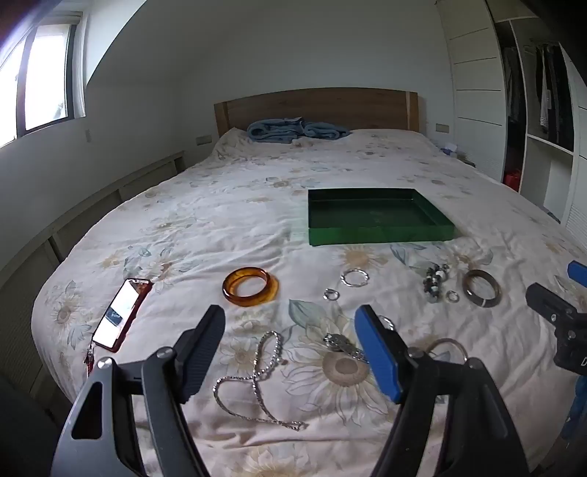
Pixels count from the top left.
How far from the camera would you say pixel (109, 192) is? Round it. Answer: Somewhere near 1.11 m.
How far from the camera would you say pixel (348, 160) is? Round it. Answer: Somewhere near 1.01 m.
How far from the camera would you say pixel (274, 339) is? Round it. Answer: Somewhere near 0.25 m.
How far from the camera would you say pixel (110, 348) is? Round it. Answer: Somewhere near 0.24 m.
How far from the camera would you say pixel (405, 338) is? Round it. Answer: Somewhere near 0.22 m.
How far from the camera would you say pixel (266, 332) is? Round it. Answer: Somewhere near 0.26 m.
